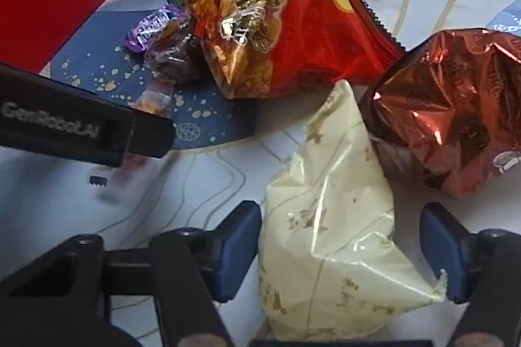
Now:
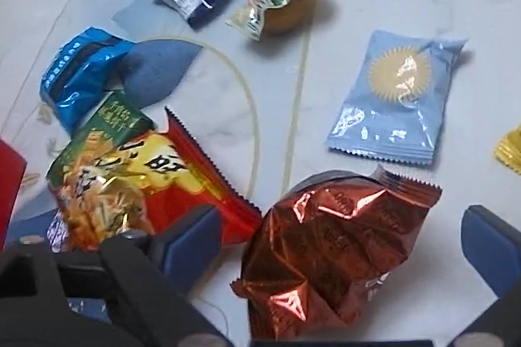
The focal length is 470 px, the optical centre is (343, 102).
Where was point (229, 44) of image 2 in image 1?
out of view
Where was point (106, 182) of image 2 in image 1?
out of view
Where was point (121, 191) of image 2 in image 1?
out of view
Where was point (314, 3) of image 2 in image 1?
out of view
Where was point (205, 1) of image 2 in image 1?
out of view
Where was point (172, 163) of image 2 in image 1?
out of view
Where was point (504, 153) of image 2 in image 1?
out of view
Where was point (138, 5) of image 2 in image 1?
out of view
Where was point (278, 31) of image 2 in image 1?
out of view
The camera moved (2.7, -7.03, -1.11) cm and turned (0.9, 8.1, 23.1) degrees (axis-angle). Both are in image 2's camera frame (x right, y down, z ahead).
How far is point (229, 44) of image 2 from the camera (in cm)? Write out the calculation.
In image 1: out of view, so can't triangulate
Depth ≈ 33.0 cm
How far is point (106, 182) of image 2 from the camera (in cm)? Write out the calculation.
In image 1: out of view, so can't triangulate
Depth ≈ 19.5 cm
